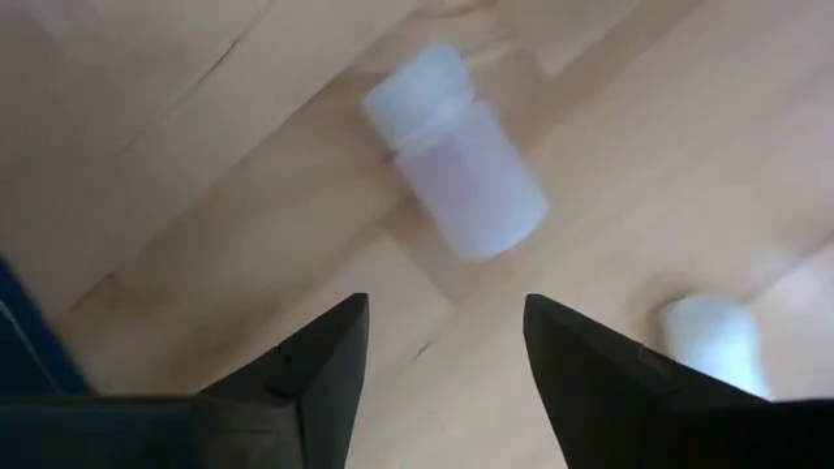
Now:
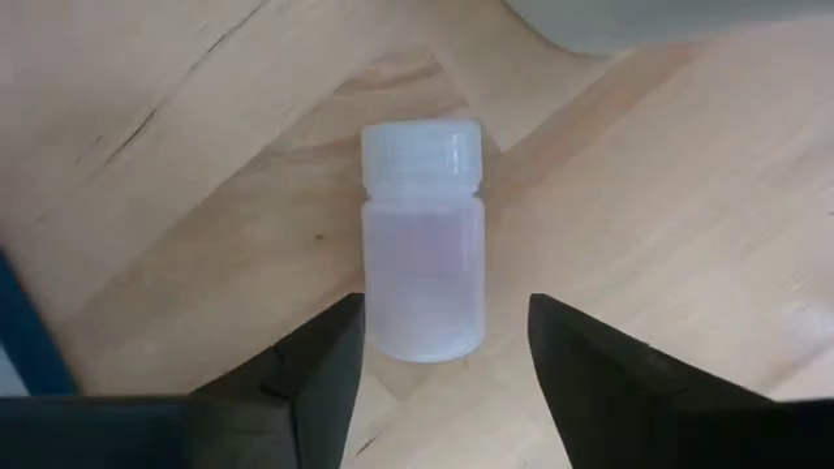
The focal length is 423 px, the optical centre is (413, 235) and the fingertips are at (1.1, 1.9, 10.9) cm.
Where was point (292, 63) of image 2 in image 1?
out of view
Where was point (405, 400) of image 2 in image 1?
[462, 303]
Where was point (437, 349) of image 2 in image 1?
[501, 239]
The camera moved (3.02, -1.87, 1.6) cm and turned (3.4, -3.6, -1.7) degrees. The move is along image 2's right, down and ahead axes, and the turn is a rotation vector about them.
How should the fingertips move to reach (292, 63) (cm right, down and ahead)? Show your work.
Match in image 1: out of view, so can't triangulate
Depth: about 12.0 cm
Right of the camera = (x - centre x) * depth / focal length = (292 - 413) * 12.0 / 423 = -3.4 cm
Down from the camera = (y - centre y) * depth / focal length = (63 - 235) * 12.0 / 423 = -4.9 cm
Offset = (right, down, depth) - fingertips = (-3.4, -4.9, 12.0) - (1.1, 1.9, 10.9) = (-4.5, -6.8, 1.1) cm
Between the fingers? no
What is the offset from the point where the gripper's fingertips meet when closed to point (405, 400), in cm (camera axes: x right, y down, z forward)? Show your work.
Match in image 1: (462, 303)
Lens distortion: small
Without the rotation = (462, 303) rotated by (-3.4, 3.6, 1.7) degrees = (487, 332)
Shift in x = 487 - 405 = 82 px
Pixels from centre = 487 - 413 = 74 px
Depth = (focal length * move right - pixels from centre * move ahead) / shift = (423 * 3.02 - 74 * 1.6) / 82 = (1277.46 - 118.4) / 82 = 1159.06 / 82 = 14.1 cm
Right of the camera = (x - centre x) * depth / focal length = (405 - 413) * 14.1 / 423 = -0.3 cm
Down from the camera = (y - centre y) * depth / focal length = (400 - 235) * 14.1 / 423 = 5.5 cm
Offset = (right, down, depth) - fingertips = (-0.3, 5.5, 14.1) - (1.1, 1.9, 10.9) = (-1.4, 3.6, 3.2) cm
Between the fingers? no
